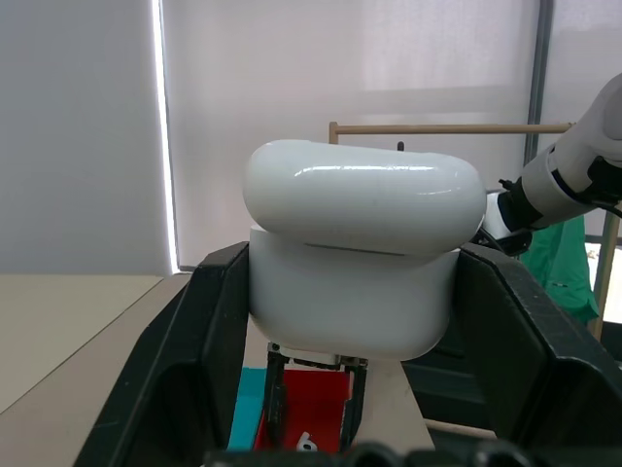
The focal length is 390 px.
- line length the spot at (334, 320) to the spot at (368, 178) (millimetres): 37
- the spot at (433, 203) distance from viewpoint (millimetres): 76
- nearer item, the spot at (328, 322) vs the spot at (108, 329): spot at (328, 322)
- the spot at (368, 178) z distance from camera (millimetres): 78
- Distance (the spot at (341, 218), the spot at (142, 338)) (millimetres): 43
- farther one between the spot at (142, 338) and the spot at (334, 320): spot at (334, 320)
